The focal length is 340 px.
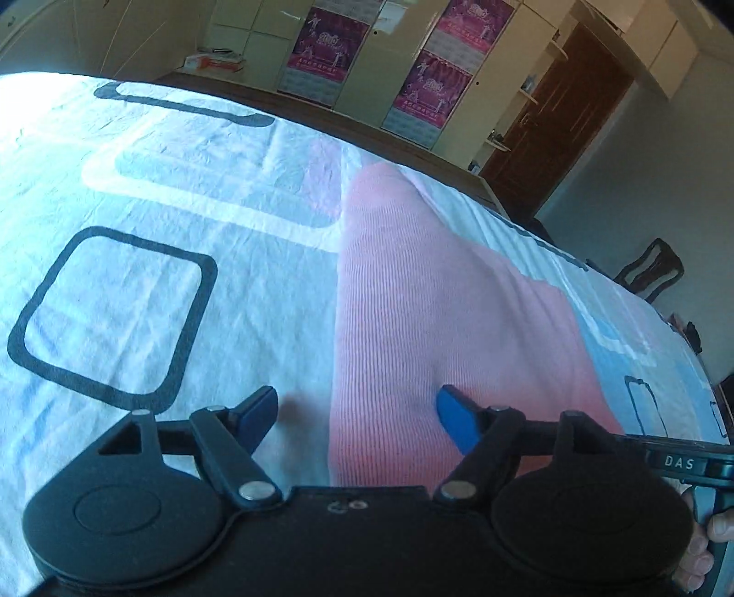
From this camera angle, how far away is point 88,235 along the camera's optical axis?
0.16 metres

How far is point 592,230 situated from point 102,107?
3323mm

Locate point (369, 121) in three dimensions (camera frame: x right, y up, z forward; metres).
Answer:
(0.062, 1.281, 2.066)

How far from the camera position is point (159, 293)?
0.542 feet

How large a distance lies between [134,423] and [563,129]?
3.50 metres

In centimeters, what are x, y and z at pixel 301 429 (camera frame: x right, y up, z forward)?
(-2.8, -5.6, 15.5)

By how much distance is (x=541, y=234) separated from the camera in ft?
9.90

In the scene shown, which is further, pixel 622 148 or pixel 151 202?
pixel 622 148

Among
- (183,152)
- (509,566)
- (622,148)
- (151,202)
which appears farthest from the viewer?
(622,148)

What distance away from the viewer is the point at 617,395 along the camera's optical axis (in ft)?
0.99

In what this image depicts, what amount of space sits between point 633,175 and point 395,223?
3192 mm

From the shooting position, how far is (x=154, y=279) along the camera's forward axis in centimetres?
16.9

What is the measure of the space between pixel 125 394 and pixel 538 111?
3291 millimetres

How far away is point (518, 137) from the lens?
252.5 centimetres

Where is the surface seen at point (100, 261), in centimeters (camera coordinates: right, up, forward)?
(-15.2, 2.9, 15.7)

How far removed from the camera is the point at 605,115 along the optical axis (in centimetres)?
223.5

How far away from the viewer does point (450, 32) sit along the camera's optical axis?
1579 mm

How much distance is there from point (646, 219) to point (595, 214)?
58.9 centimetres

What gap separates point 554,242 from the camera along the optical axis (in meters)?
2.95

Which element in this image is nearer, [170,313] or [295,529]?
[295,529]

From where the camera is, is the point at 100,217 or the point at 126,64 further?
the point at 126,64

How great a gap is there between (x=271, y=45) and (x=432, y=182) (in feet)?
6.64

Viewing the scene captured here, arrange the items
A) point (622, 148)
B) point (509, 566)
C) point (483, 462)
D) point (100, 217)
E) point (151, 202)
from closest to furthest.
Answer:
point (509, 566) < point (483, 462) < point (100, 217) < point (151, 202) < point (622, 148)
